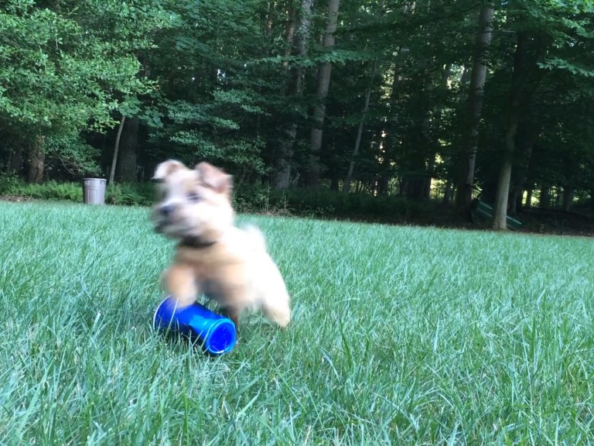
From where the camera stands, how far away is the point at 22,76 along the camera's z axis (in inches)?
450

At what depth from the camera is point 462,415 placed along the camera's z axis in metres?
1.46

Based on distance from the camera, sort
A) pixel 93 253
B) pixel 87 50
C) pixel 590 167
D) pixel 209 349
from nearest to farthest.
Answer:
pixel 209 349
pixel 93 253
pixel 87 50
pixel 590 167

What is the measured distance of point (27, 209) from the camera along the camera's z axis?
782 centimetres

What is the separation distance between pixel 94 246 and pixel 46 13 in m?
9.17

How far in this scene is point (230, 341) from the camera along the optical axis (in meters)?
1.76

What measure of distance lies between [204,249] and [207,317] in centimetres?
24

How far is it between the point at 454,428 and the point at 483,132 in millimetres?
16478

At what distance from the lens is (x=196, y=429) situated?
1.23 m

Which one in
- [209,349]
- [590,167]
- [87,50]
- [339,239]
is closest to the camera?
[209,349]

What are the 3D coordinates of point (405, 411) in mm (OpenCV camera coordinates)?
(314, 545, 1456)

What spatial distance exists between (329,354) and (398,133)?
761 inches

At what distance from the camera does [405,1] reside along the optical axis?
53.6 ft

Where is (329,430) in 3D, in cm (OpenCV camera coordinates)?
(9, 56, 135)

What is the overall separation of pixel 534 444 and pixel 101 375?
1183 mm

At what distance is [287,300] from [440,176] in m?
19.3

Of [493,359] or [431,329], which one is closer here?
[493,359]

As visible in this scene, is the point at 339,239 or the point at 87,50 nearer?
the point at 339,239

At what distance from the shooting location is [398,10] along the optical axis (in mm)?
20729

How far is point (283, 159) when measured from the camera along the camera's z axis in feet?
62.1

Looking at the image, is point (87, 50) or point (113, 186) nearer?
point (87, 50)

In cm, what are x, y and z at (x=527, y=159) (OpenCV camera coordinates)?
(813, -225, 1781)

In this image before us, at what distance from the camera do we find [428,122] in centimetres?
1921
